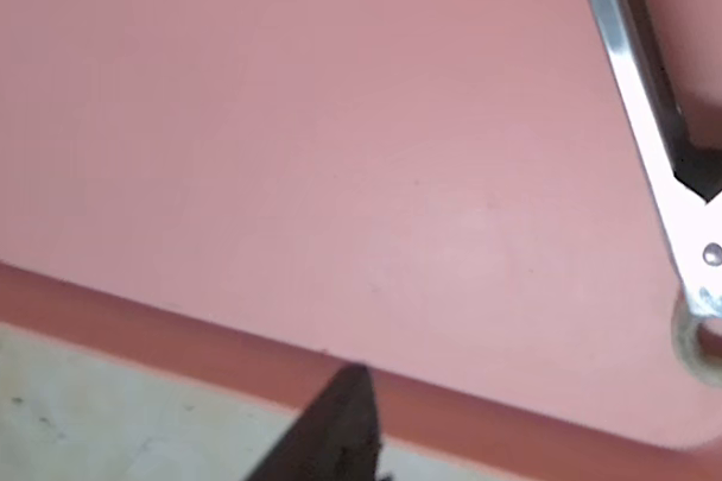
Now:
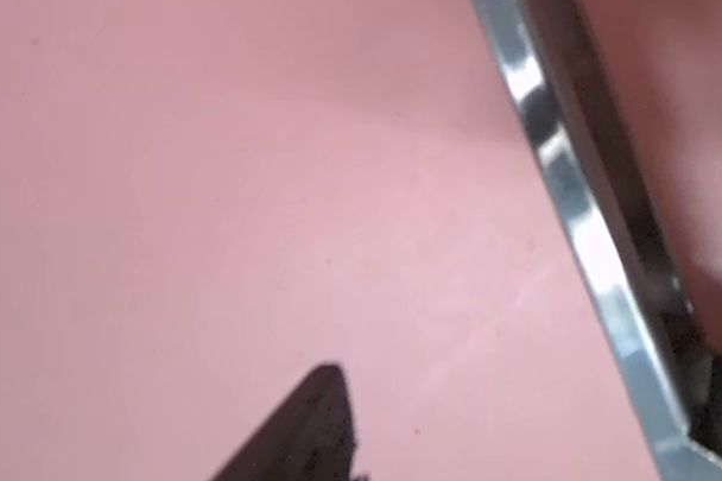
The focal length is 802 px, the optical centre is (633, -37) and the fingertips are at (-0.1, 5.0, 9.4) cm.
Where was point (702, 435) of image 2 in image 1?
[682, 179]
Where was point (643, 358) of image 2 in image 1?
[643, 119]
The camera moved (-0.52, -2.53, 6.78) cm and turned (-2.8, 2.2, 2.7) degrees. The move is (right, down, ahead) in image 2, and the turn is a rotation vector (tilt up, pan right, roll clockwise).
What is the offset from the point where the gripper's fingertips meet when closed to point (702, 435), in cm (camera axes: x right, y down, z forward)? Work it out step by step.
Match in image 1: (682, 179)
Lens distortion: small
Without the rotation = (682, 179) rotated by (2.8, -2.2, -2.7) degrees = (660, 135)
Disparity in y = 135 - 435 = -300 px
Pixels from centre = 135 - (-37) = 172 px
Depth = (focal length × move down - pixels from centre × move ahead) / disparity = (802 × (-2.53) - 172 × 6.78) / (-300) = (-2029.06 - 1166.16) / (-300) = -3195.22 / (-300) = 10.7 cm
Right of the camera ≈ 0.9 cm
Down from the camera ≈ 5.9 cm
From the fingertips = (right, down, depth) - fingertips = (0.9, 5.9, 10.7) - (-0.1, 5.0, 9.4) = (1.0, 0.9, 1.3) cm
Between the fingers? maybe
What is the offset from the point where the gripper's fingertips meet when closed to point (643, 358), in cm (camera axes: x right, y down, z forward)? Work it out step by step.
Match in image 1: (643, 119)
Lens distortion: small
Without the rotation = (643, 119) rotated by (2.8, -2.2, -2.7) degrees = (619, 79)
Disparity in y = 79 - 358 = -279 px
Pixels from centre = 79 - (-37) = 116 px
Depth = (focal length × move down - pixels from centre × move ahead) / disparity = (802 × (-2.53) - 116 × 6.78) / (-279) = (-2029.06 - 786.48) / (-279) = -2815.54 / (-279) = 10.1 cm
Right of the camera ≈ 0.1 cm
Down from the camera ≈ 4.7 cm
From the fingertips = (right, down, depth) - fingertips = (0.1, 4.7, 10.1) - (-0.1, 5.0, 9.4) = (0.2, -0.3, 0.7) cm
Between the fingers? maybe
